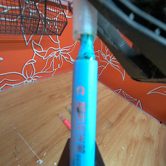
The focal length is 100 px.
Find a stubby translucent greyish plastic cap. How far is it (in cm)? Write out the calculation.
Location: (84, 18)
Endpoints: (73, 20), (97, 20)
Apparent span = 97 - 73 = 24 px
Actual span ≈ 1.5 cm
Distance = focal length * actual span / apparent span = 100 * 1.5 / 24 = 6.2 cm
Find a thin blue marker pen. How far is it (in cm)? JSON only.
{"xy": [84, 108], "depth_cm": 5.5}
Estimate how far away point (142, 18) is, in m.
0.052
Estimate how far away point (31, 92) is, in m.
0.516
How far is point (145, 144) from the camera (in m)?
0.419
